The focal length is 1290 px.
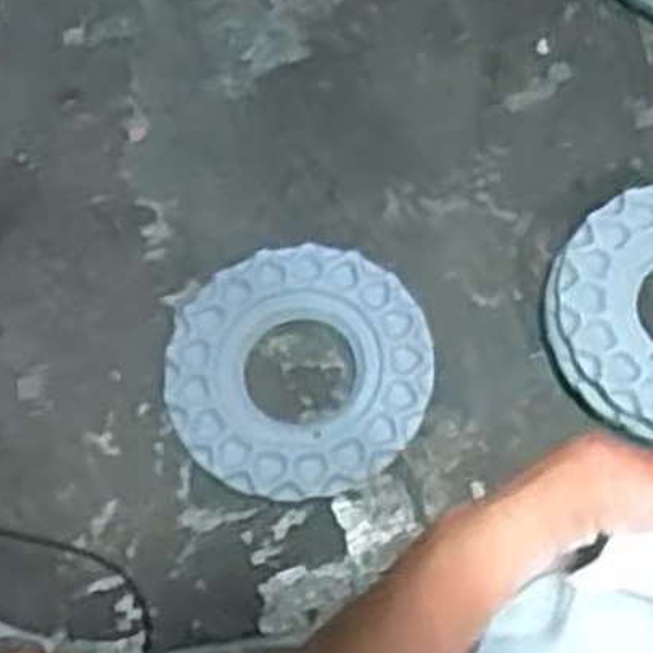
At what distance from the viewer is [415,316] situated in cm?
82.4

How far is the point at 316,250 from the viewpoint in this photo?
84.8 centimetres

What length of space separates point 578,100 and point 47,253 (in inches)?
15.14

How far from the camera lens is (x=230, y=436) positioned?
810mm

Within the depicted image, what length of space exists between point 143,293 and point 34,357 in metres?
0.08

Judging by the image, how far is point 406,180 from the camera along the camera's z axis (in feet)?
2.88

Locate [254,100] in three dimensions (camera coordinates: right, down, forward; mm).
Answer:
(-51, -162, 916)

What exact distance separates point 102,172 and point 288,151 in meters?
0.13

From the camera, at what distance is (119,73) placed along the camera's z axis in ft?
3.10

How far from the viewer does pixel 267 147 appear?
2.918 feet

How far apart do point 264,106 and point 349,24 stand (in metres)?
0.10

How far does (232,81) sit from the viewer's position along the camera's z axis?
3.047ft

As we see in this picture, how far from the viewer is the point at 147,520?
2.616ft

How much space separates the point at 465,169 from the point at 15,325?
1.052 ft

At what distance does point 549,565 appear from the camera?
0.26m

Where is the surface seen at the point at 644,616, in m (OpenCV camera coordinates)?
(0.066, 0.060, 0.267)

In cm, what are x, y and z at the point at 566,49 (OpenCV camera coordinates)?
(17.5, -20.3, 92.3)

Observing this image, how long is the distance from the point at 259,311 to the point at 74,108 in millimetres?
225
